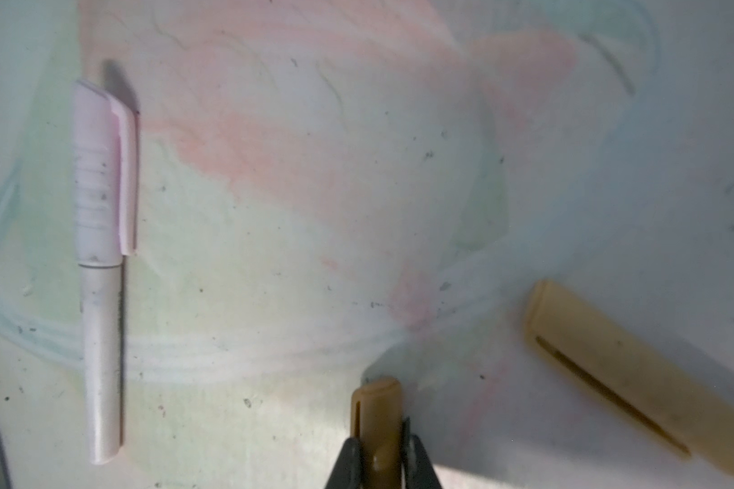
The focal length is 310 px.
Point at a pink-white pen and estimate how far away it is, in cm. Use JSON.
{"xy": [105, 123], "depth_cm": 10.3}
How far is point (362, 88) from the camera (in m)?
0.088
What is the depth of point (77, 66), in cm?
11.3
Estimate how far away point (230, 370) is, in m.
0.113
